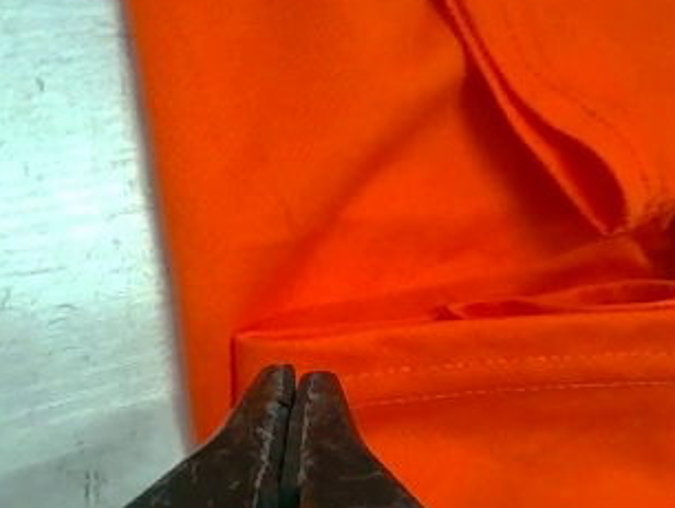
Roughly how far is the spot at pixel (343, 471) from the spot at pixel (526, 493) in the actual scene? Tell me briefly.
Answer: Estimated: 11 cm.
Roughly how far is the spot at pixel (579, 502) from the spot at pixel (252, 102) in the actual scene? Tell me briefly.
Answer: Estimated: 11 cm.
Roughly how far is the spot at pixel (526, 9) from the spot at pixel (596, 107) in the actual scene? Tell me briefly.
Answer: Estimated: 3 cm.
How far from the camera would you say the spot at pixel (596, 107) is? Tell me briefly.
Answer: Roughly 21 cm.
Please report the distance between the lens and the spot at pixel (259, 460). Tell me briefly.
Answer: 10 cm or so.
